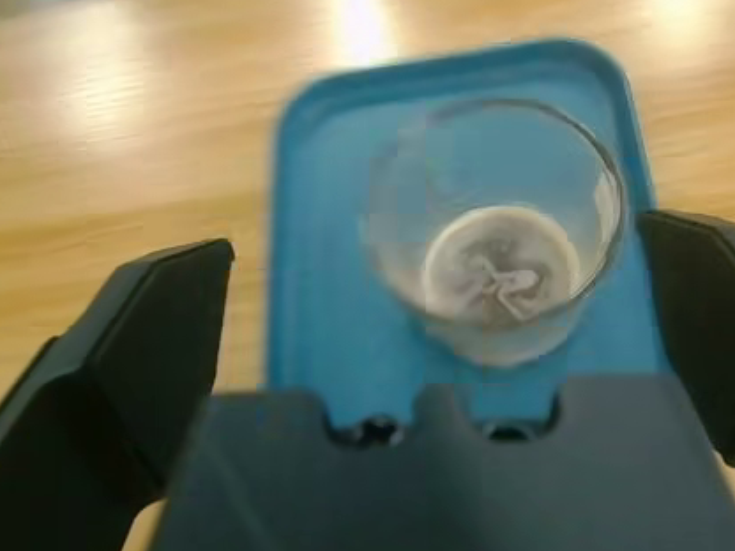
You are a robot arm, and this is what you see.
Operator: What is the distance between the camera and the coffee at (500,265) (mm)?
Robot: 211 mm.
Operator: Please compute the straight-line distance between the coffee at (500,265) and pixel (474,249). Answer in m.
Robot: 0.014 m.
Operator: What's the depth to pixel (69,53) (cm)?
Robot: 34.9 cm.
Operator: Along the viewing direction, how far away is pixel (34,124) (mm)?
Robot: 337 mm.
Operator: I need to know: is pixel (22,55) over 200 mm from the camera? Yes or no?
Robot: Yes.
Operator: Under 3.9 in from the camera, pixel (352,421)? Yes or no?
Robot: No.
